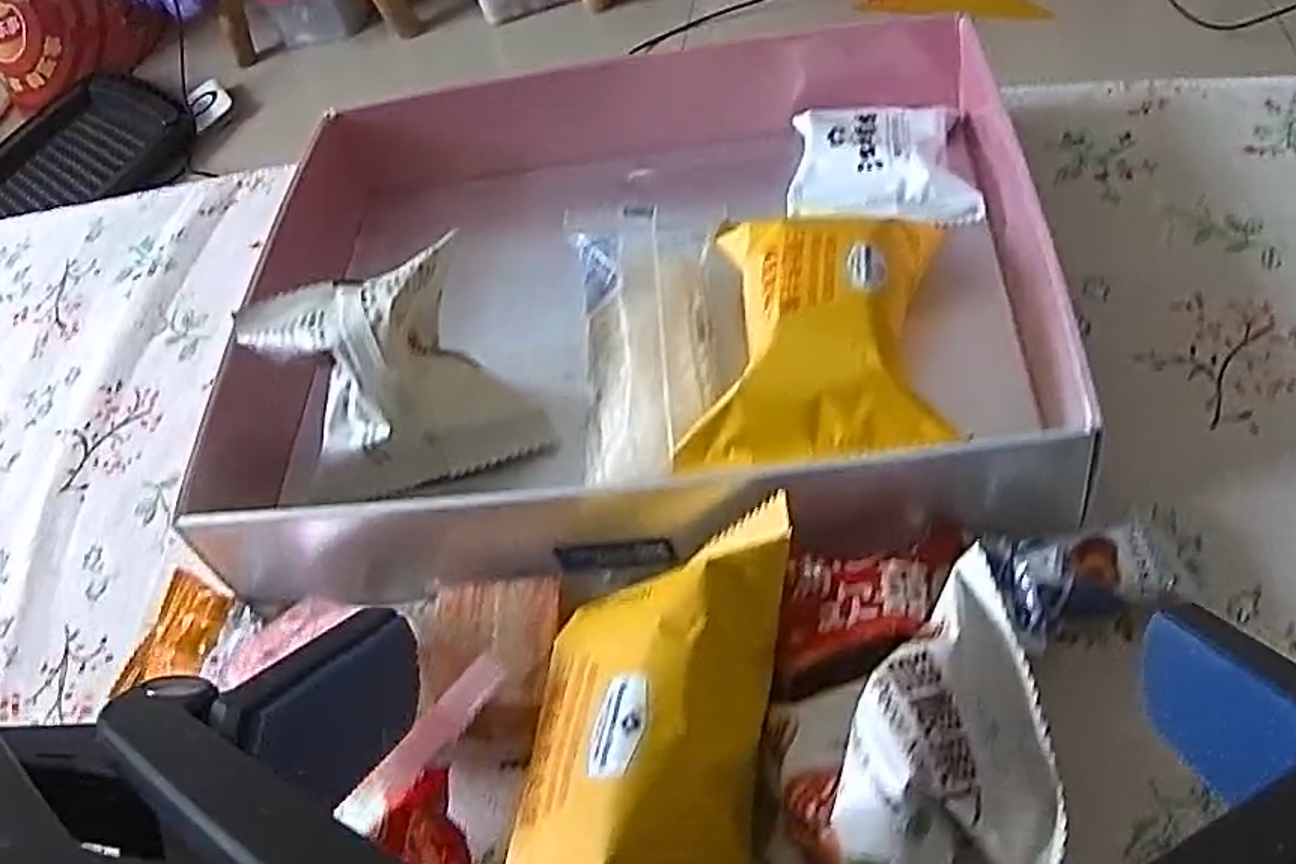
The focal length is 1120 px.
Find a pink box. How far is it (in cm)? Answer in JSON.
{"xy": [491, 163], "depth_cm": 41.5}
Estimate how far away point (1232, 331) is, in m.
0.33
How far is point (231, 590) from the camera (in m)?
0.29
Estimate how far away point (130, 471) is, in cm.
35.2
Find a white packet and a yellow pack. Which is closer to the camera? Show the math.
White packet: at (867, 157), depth ≈ 35.8 cm
Yellow pack: at (634, 822), depth ≈ 19.9 cm
Comparison: 19.9 < 35.8
Answer: yellow pack
